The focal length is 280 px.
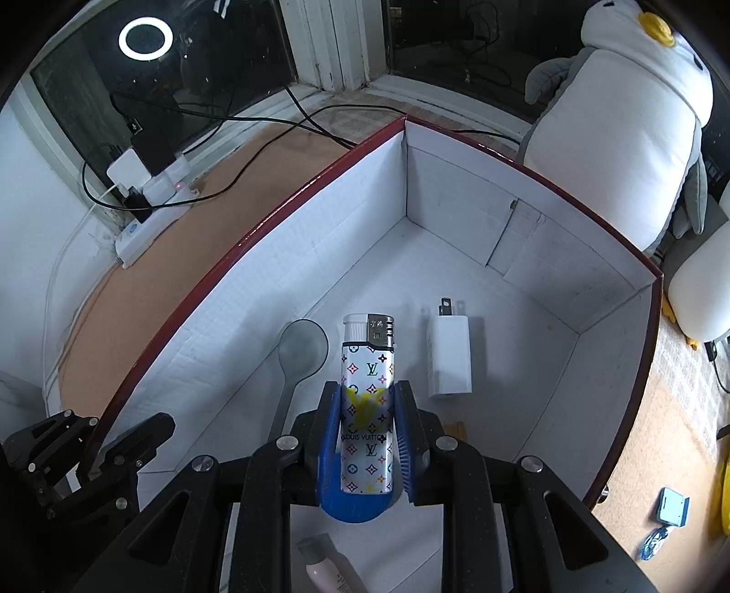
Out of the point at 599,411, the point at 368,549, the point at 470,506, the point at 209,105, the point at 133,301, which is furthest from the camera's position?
the point at 209,105

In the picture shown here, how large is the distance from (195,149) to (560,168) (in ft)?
1.485

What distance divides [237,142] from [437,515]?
48.7 centimetres

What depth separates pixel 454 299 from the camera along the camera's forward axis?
0.674ft

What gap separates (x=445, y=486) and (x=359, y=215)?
0.166 metres

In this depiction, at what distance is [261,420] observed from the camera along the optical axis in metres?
0.182

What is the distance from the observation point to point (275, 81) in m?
0.333

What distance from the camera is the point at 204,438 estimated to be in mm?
179

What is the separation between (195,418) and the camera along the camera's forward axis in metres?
0.164

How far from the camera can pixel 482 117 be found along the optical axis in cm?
29.2

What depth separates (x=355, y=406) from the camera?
114mm

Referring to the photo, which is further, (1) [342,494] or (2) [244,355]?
(2) [244,355]

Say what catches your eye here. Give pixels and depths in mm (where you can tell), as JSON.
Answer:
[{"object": "white plug charger", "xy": [449, 360], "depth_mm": 153}, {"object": "white patterned lighter", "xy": [367, 360], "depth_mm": 120}, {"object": "pink bottle", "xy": [328, 569]}, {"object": "blue round lid", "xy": [353, 511], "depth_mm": 144}, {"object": "grey spoon", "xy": [304, 349], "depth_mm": 187}]

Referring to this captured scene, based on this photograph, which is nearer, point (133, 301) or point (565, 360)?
point (565, 360)

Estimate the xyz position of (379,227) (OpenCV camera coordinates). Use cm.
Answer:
(1.1, -7.0, 21.5)

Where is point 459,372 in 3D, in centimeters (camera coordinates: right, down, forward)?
(5.2, 3.1, 15.0)

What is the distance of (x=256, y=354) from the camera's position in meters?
0.187

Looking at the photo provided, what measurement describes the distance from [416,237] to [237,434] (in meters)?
0.211
